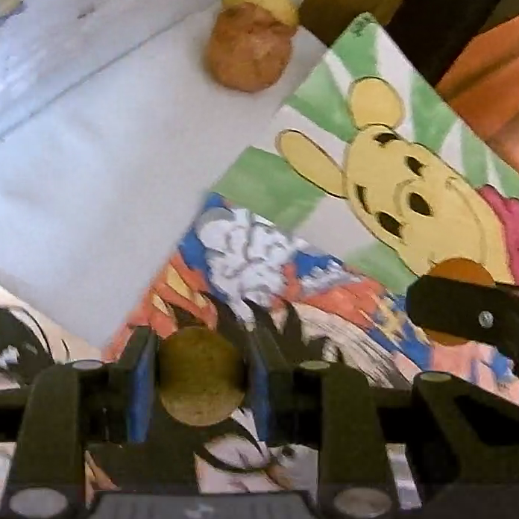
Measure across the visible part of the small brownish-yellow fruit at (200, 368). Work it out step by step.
Real size ≈ 2.7 cm
Opposite edges: (200, 326), (200, 426)
Apparent size = 426 − 326 = 100 px
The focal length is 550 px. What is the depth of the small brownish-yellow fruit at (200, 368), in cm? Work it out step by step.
Depth = focal length × real size ÷ apparent size = 550 × 2.7 ÷ 100 = 14.8 cm
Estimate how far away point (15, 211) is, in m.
0.28
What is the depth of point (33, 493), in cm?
6.1
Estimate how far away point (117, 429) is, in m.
0.10
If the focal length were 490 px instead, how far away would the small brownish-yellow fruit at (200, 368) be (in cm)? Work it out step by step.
Depth = focal length × real size ÷ apparent size = 490 × 2.7 ÷ 100 = 13.2 cm
